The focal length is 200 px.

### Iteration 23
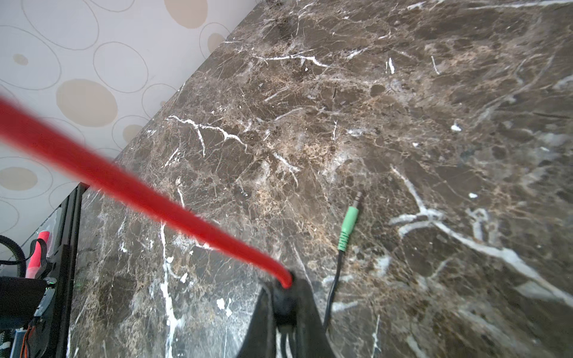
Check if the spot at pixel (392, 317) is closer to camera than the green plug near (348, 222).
yes
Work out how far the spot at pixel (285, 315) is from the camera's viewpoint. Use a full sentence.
The range from the camera to the spot at pixel (285, 315) is 7.4 cm.
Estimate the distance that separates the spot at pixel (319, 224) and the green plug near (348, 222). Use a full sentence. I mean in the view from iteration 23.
A string stretched from the spot at pixel (319, 224) to the green plug near (348, 222) would measure 2.6 cm.
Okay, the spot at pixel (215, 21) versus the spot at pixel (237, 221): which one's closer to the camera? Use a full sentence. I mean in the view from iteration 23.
Between the spot at pixel (215, 21) and the spot at pixel (237, 221), the one closer to the camera is the spot at pixel (237, 221).

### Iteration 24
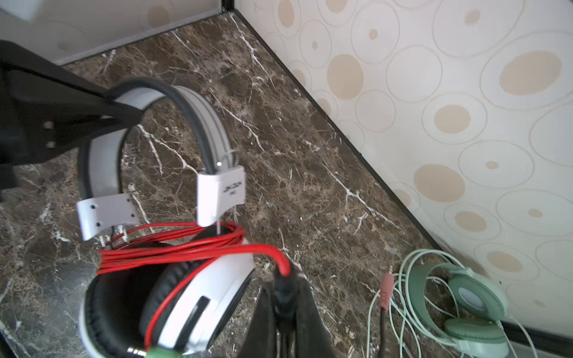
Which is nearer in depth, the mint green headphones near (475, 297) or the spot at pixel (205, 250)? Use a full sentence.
Checking the mint green headphones near (475, 297) against the spot at pixel (205, 250), the one with less depth is the spot at pixel (205, 250).
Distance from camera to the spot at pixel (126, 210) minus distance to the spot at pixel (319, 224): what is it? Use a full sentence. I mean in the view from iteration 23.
The spot at pixel (126, 210) sits deeper in the scene than the spot at pixel (319, 224), by 17.4 cm.
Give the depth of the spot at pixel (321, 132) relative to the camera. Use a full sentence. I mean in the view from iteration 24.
The spot at pixel (321, 132) appears at a camera distance of 55.8 cm.

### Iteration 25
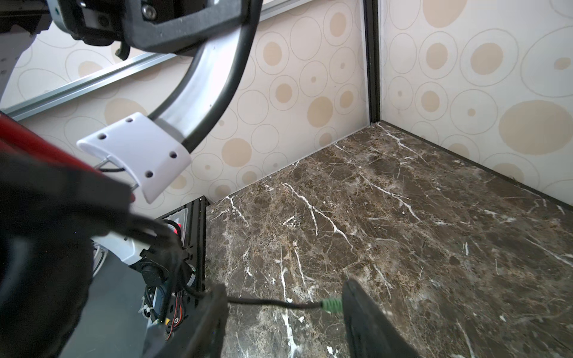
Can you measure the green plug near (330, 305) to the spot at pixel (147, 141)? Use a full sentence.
The straight-line distance between the green plug near (330, 305) and the spot at pixel (147, 141) is 38.0 cm.
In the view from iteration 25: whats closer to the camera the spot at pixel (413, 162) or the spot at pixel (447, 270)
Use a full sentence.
The nearer to the camera, of the spot at pixel (413, 162) and the spot at pixel (447, 270), is the spot at pixel (447, 270).
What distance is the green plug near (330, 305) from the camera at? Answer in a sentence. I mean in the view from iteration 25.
The camera's distance to the green plug near (330, 305) comes out to 36.5 cm.
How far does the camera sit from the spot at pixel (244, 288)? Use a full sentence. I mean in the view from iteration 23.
Seen from the camera, the spot at pixel (244, 288) lies at a depth of 18.6 cm.
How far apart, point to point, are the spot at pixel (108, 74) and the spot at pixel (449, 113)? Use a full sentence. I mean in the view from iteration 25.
distance from the spot at pixel (108, 74) to the spot at pixel (449, 113) is roughly 87.9 cm
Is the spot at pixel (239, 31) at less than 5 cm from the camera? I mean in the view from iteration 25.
no
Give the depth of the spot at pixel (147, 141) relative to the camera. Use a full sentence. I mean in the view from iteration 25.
The distance from the camera to the spot at pixel (147, 141) is 11.6 cm.
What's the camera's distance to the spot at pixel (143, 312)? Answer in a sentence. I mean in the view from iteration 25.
The camera's distance to the spot at pixel (143, 312) comes out to 46.7 cm.
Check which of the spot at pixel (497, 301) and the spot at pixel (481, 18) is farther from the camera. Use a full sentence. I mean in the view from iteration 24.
Ranking the spot at pixel (497, 301) and the spot at pixel (481, 18) by depth, the farther comes out as the spot at pixel (497, 301).
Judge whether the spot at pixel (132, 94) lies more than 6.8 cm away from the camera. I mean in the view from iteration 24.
yes
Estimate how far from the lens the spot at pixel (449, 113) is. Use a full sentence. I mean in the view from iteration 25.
From where the picture was taken, the spot at pixel (449, 113) is about 53.8 cm away.
